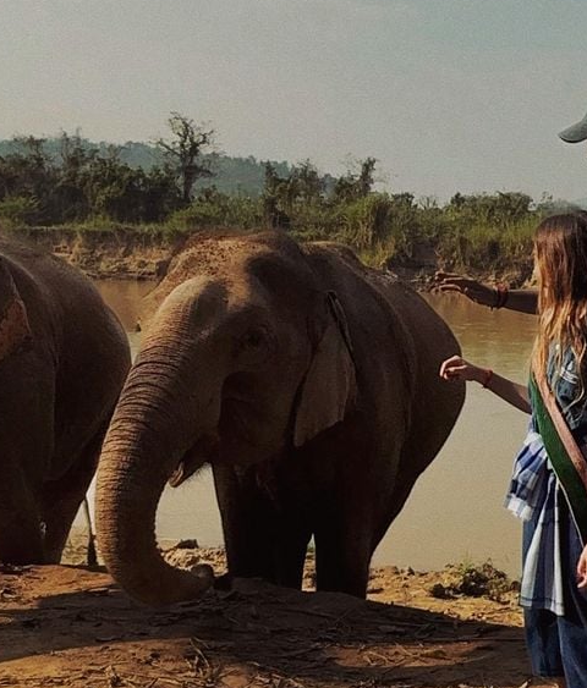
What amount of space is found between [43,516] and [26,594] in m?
2.30

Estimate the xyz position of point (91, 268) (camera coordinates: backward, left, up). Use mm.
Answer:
(-38729, 6647, 2518)

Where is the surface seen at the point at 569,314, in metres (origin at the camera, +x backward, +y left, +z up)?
(-3.34, -0.80, 0.08)

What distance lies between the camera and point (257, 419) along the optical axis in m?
5.55

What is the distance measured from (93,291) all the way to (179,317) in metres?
3.33

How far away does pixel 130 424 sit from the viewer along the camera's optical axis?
16.0 ft

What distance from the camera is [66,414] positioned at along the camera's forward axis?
774 centimetres

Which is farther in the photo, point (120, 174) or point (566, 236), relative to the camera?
point (120, 174)

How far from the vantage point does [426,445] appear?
7965mm

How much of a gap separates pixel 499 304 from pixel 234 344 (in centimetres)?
160

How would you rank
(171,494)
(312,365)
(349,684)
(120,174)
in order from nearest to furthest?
(349,684), (312,365), (171,494), (120,174)

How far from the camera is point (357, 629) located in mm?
5408

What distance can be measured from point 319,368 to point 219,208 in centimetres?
4002

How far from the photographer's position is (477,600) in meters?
7.79

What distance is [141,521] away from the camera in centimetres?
471

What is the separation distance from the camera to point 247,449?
5596mm

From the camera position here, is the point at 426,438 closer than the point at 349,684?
No

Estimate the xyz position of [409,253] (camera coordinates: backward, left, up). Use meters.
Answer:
(-35.62, -3.55, 2.78)

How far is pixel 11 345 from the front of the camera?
6.23 meters

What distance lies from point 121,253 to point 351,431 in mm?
34088

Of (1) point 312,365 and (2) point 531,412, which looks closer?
(2) point 531,412

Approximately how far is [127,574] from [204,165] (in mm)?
48996

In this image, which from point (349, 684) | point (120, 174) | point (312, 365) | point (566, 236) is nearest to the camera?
point (566, 236)
